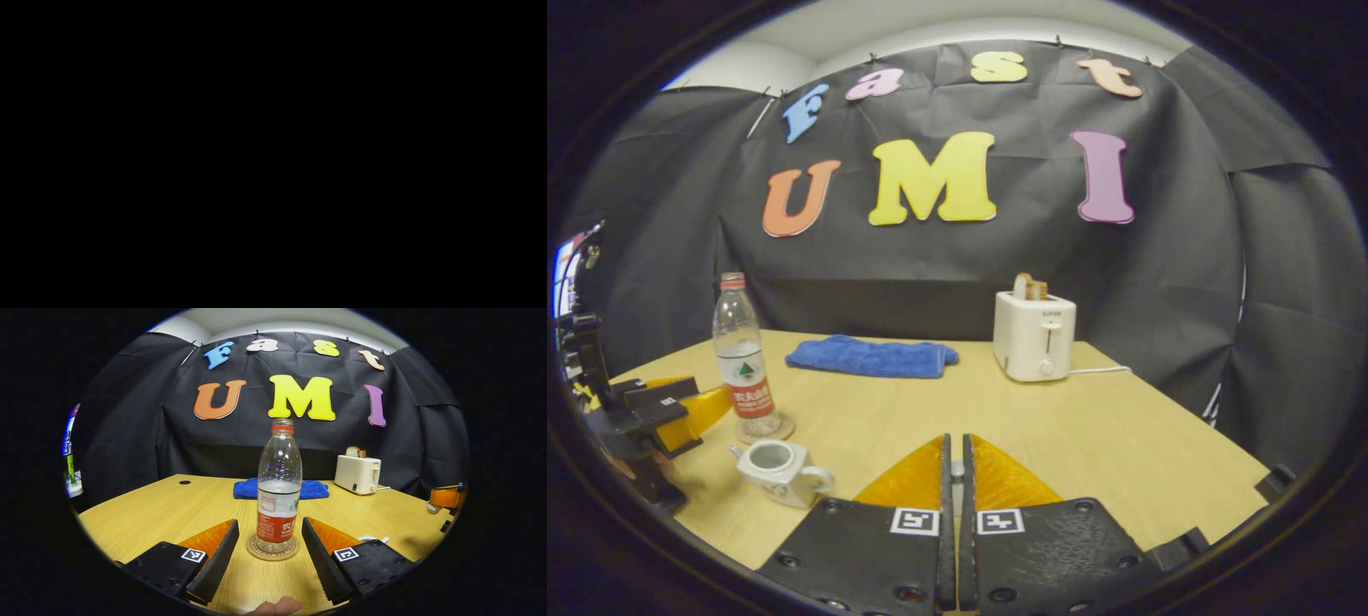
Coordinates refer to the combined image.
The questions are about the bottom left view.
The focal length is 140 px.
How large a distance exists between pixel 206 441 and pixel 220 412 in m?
0.176

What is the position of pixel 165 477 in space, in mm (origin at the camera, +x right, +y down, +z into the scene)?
(-616, 87, 591)

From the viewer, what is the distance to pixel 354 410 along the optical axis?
22.60 inches

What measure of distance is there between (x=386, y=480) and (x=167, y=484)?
106.9cm

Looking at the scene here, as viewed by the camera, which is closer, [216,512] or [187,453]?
[216,512]

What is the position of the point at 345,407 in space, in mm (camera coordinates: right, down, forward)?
(376, -335, 576)

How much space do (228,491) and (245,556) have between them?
312 millimetres

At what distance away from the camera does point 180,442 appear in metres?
0.596

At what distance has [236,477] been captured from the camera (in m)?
0.633

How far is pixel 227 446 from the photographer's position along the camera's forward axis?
59.8 cm

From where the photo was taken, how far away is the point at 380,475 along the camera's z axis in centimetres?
58.3

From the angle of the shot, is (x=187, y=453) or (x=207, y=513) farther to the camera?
(x=187, y=453)

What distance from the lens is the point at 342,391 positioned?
56.8cm

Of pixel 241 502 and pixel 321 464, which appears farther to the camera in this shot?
pixel 321 464

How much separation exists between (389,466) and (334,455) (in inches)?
14.87

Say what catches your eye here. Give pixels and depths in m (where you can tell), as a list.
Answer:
- round coaster (272, 557): 0.151 m
- clear water bottle (279, 492)
- white lid (431, 507)

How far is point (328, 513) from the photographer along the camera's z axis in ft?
1.017

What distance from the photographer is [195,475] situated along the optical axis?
0.633 m
